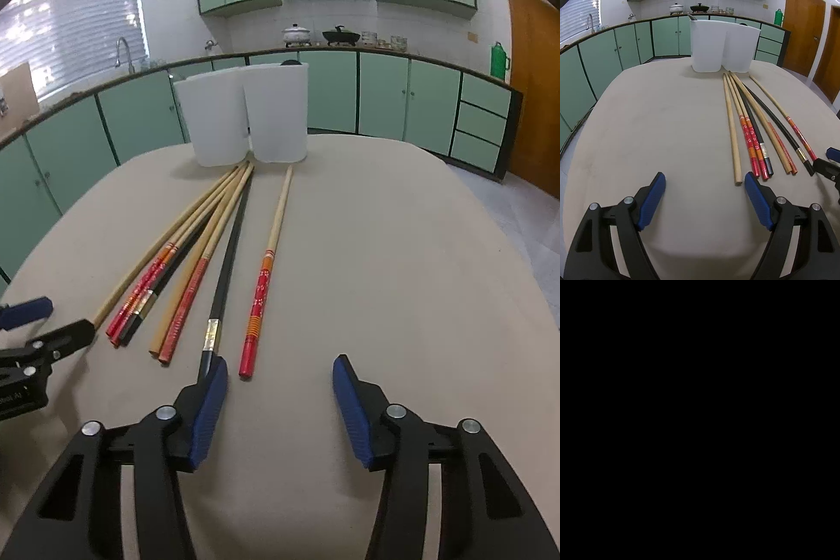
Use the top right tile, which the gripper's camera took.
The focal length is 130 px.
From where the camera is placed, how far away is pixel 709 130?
0.521 ft

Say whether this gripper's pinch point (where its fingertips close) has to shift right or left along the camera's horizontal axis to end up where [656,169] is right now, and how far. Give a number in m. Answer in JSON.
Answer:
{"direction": "left", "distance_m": 0.049}

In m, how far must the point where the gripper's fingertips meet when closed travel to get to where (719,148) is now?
0.03

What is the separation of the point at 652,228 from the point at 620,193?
4.8 cm

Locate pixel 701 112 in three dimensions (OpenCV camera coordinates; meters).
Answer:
(0.002, -0.039, 0.181)

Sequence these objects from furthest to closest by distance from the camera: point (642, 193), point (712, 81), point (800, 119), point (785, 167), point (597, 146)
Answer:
1. point (712, 81)
2. point (800, 119)
3. point (597, 146)
4. point (785, 167)
5. point (642, 193)

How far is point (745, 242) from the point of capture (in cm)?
8.2

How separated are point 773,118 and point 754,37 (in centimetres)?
18.8

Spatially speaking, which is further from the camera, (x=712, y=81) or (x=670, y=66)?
(x=670, y=66)

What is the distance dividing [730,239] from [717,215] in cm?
2.5

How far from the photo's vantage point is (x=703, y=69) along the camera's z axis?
26.3 centimetres

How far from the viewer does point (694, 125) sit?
0.16m

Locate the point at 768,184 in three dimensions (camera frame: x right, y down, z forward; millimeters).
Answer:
(68, 44, 115)

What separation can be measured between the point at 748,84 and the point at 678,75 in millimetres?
148

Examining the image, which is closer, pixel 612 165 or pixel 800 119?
pixel 612 165

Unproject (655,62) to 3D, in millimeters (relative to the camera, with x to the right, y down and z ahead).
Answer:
(-138, -235, 336)

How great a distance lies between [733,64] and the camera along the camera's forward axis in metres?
0.26

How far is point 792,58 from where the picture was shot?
69.57 inches

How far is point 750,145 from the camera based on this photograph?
0.14 metres

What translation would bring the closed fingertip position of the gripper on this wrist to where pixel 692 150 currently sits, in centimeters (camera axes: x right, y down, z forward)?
(-1.3, -2.5, 1.1)

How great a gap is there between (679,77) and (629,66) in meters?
1.65

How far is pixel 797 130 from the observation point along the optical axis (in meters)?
0.16

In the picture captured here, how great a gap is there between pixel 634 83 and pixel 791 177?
0.33 meters

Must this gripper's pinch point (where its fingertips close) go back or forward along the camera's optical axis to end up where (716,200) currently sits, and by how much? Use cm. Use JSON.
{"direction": "back", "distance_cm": 2.2}

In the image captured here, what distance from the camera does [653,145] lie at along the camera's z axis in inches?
5.73

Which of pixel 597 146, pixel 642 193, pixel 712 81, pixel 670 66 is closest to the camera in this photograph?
pixel 642 193
